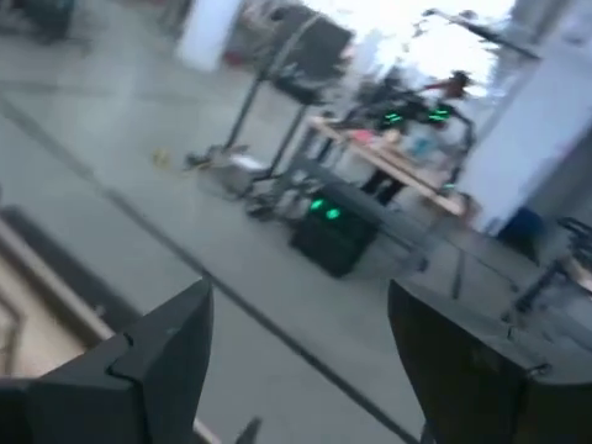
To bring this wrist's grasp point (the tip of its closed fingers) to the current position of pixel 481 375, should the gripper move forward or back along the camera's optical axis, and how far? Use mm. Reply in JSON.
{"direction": "back", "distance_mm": 39}

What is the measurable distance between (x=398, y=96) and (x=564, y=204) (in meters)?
3.239

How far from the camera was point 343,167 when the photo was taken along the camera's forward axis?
335.5 cm

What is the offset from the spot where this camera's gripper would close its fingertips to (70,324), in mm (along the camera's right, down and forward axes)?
(-323, 128, 434)

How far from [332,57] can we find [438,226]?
1.469 meters

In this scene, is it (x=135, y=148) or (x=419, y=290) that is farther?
(x=135, y=148)

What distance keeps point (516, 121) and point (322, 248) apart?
3.449 meters

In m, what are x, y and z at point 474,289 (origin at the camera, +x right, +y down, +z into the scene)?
(1.660, 0.630, 3.882)

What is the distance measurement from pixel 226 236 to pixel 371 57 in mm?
2503

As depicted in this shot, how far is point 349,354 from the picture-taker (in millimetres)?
2227

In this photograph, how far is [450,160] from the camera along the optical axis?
3050 mm

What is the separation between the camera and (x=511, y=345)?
0.070 metres

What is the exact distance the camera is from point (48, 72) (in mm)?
3418

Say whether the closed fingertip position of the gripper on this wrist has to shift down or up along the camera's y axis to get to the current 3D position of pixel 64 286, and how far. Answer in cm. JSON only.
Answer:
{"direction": "down", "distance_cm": 8.0}

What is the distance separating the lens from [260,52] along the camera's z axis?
3.080 meters

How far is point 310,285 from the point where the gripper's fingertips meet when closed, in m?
2.553

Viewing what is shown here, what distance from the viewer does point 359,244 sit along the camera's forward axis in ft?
9.230

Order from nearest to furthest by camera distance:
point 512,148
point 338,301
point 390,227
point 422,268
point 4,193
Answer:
point 4,193, point 338,301, point 390,227, point 422,268, point 512,148

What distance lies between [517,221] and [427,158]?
9.120 feet

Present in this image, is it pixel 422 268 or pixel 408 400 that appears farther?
pixel 422 268

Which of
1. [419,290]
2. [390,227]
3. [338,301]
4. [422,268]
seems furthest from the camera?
[422,268]

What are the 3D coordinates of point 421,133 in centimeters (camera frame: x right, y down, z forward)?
(102.2, -72.5, 339.0)

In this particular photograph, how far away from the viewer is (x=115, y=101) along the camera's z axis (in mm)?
3575

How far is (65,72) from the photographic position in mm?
3593

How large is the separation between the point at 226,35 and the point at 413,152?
3.251 m

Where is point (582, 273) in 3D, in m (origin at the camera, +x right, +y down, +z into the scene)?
(1.853, 0.333, 2.737)

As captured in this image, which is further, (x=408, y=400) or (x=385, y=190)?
(x=385, y=190)
